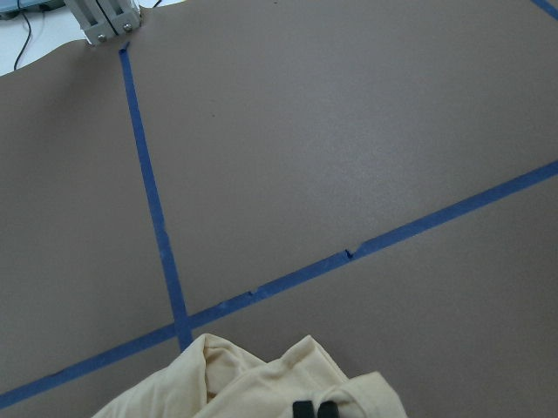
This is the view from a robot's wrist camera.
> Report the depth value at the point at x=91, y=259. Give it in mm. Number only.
328
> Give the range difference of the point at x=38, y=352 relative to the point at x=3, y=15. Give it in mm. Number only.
-518
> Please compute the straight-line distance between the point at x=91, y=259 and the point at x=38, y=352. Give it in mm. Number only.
76
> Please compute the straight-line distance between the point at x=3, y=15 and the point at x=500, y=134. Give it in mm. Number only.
947
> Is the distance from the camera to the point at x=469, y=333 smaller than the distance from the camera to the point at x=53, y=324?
Yep.
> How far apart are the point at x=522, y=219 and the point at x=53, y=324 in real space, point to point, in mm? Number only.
346
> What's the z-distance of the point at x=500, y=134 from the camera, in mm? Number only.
311
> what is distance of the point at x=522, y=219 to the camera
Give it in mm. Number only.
273
